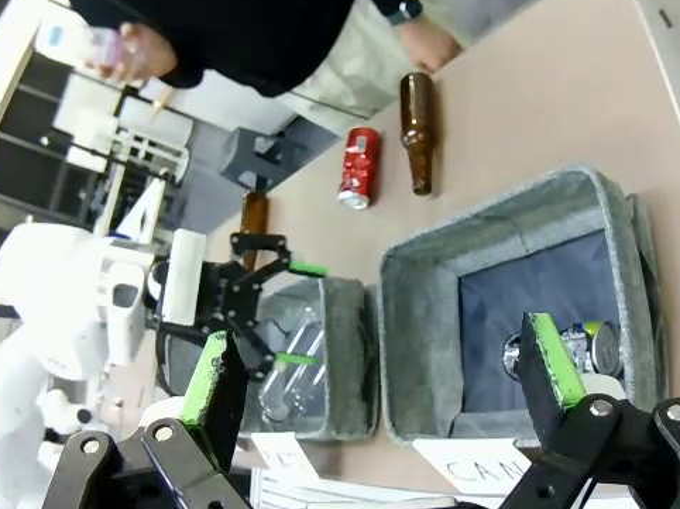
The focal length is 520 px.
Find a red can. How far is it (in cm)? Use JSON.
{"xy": [361, 165], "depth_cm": 80.3}
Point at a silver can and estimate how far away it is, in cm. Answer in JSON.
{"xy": [603, 347], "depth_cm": 39.4}
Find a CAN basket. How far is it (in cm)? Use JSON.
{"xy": [421, 317], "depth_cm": 59.2}
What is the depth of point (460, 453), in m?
0.441
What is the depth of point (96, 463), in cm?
8.4
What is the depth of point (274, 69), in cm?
95.7
